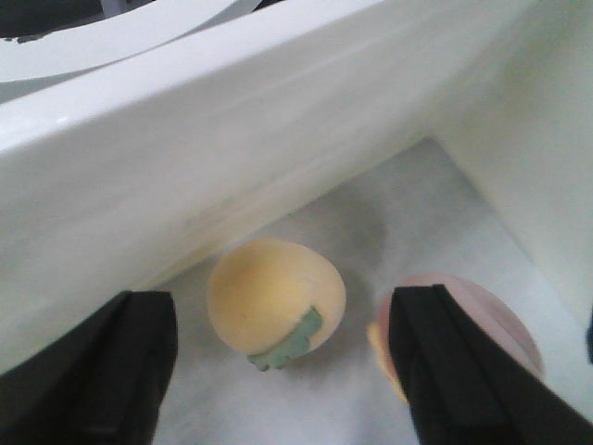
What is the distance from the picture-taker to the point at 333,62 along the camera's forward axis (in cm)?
18.3

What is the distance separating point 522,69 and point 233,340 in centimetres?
23.3

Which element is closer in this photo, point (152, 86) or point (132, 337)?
point (132, 337)

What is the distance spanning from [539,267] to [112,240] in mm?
301

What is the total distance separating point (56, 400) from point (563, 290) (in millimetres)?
350

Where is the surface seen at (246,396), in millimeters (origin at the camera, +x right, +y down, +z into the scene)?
(-25, 124, 290)

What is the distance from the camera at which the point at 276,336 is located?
8.21 inches

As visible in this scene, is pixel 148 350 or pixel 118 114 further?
pixel 118 114

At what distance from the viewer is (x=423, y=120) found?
12.71 inches

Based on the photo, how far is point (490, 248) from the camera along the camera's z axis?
13.77 inches

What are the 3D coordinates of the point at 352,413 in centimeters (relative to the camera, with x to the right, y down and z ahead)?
(4.3, 13.7, 29.5)

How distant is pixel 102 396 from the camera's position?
0.078 metres

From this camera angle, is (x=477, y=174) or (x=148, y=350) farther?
(x=477, y=174)

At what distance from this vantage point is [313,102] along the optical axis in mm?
203

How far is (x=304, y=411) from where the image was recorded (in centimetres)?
29.2

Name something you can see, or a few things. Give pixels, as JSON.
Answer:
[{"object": "yellow fruit", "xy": [276, 298]}, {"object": "pink fruit", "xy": [482, 324]}]

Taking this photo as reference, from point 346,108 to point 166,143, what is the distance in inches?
3.85

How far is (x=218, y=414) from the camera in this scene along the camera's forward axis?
0.933ft
